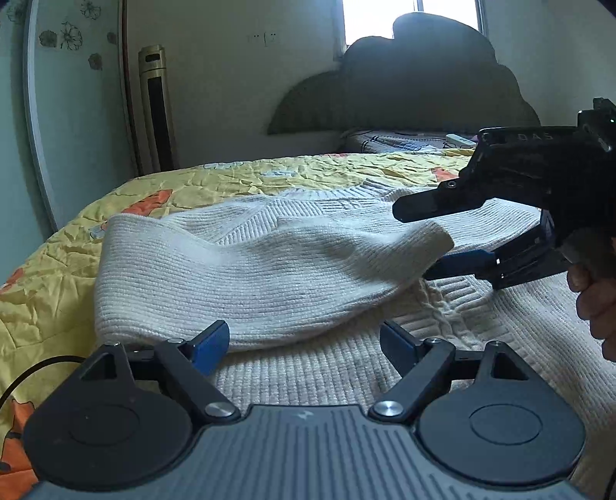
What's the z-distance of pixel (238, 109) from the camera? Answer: Along the camera's viewing axis, pixel (238, 109) is 1.314m out.
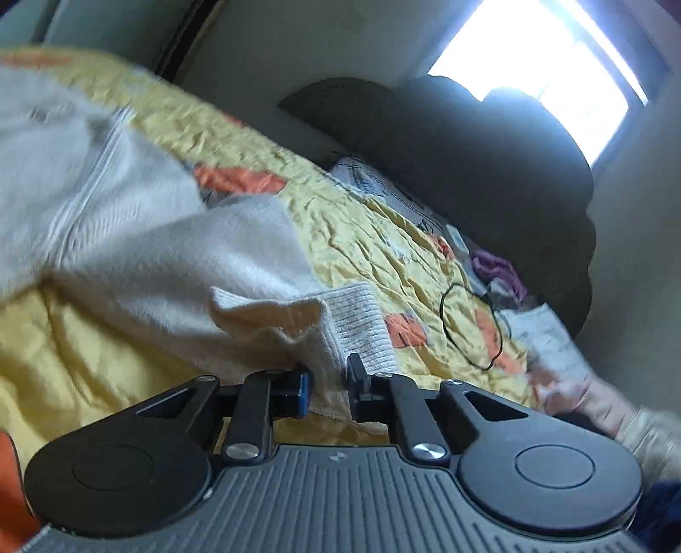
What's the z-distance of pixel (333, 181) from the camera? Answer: Along the camera's viewing axis, pixel (333, 181) is 0.636m out.
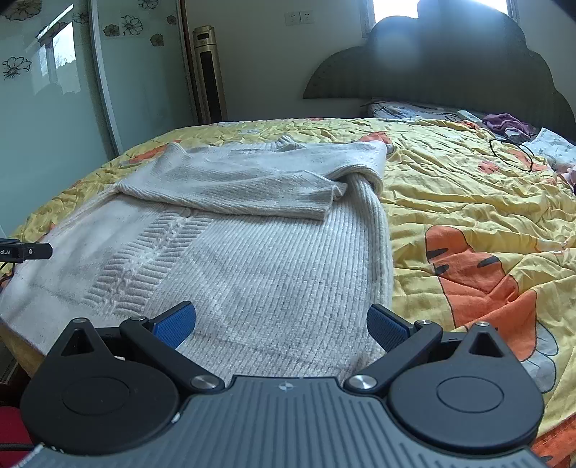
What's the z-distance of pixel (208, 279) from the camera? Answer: Along the camera's viewing axis, pixel (208, 279) is 0.224m out.
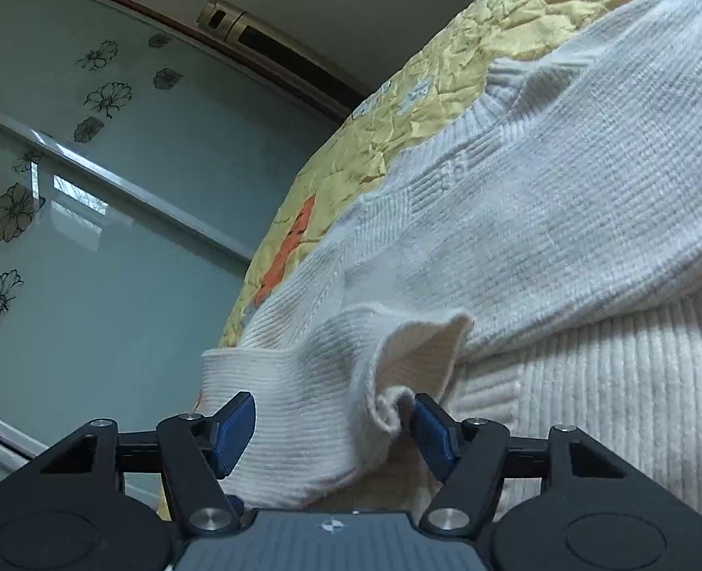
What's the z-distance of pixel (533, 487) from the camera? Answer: Along the camera's viewing axis, pixel (533, 487) is 0.107m out.
